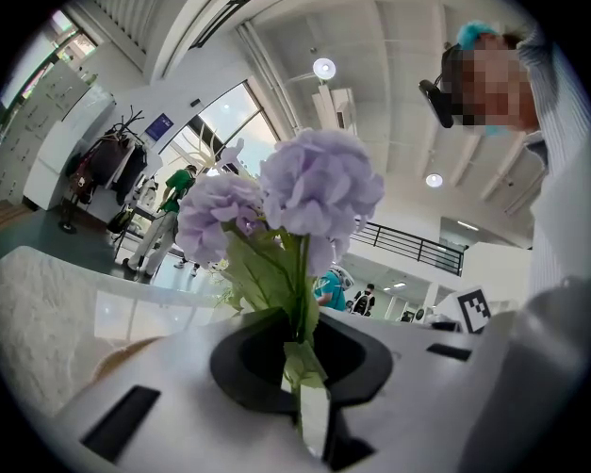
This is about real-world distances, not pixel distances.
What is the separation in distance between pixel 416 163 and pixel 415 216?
2010 mm

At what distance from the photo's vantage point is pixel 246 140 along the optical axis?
331.4 cm

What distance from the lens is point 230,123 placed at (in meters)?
2.751

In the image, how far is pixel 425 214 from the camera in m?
4.204

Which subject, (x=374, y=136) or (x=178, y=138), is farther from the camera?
(x=374, y=136)

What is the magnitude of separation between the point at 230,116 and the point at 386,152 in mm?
5155

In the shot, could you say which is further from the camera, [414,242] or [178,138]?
[414,242]

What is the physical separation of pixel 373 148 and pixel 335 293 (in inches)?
212.64

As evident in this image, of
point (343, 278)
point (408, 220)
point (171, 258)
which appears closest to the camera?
point (343, 278)

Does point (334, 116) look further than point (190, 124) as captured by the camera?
Yes

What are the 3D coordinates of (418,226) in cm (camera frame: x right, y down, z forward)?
(439.4, -35.4, 420.4)

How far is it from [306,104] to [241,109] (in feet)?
7.507

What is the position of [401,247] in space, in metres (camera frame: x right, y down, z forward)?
(3.628, 0.375, 4.261)

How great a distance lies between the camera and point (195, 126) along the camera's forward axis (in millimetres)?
2145

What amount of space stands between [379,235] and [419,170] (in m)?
3.126

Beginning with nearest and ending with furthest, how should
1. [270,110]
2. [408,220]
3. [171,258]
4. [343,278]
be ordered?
[343,278]
[171,258]
[270,110]
[408,220]

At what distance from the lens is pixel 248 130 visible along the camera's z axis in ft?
10.646

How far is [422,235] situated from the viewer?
404.3 centimetres

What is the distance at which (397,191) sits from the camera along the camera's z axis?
488.4 cm

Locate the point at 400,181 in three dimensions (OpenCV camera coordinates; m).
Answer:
(4.331, -2.286, 4.931)

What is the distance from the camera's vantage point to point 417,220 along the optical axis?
14.057ft

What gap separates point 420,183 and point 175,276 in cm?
801.6

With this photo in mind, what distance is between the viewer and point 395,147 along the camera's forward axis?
404.1cm
